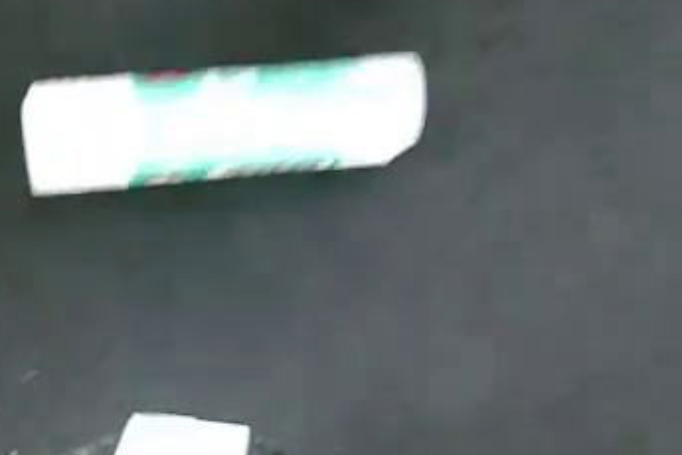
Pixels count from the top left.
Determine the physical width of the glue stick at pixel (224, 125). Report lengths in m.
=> 0.025m
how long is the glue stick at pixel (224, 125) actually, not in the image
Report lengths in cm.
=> 9.5cm
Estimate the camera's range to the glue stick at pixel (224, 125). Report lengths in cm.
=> 20.1cm
